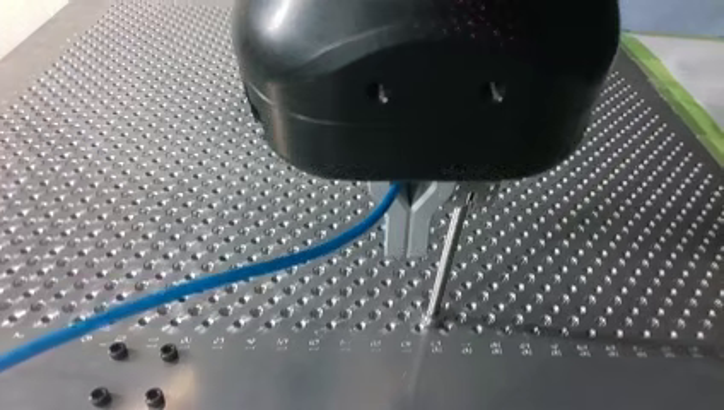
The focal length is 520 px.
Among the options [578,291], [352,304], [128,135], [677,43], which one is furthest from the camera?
[677,43]

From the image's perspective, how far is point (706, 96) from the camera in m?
0.68

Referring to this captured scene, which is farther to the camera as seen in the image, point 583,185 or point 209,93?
point 209,93

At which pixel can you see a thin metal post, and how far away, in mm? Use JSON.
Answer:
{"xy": [444, 270], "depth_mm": 325}

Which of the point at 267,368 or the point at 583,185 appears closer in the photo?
the point at 267,368

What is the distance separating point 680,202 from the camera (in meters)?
0.49

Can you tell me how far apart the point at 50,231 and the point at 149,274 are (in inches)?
3.62

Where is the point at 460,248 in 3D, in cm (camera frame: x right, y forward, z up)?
(7.4, 41.6, -2.2)

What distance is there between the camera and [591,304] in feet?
1.25

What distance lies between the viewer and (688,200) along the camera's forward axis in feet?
1.61

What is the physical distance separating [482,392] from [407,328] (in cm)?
6.2

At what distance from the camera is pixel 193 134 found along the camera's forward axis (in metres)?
0.51

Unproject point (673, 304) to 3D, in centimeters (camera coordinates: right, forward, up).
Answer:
(22.7, 38.7, -6.2)

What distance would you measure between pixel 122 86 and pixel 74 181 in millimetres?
174

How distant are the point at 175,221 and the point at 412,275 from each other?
0.19 metres

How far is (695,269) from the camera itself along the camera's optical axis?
0.42 metres

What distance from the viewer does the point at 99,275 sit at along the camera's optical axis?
14.38 inches

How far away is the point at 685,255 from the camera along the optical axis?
0.43 metres
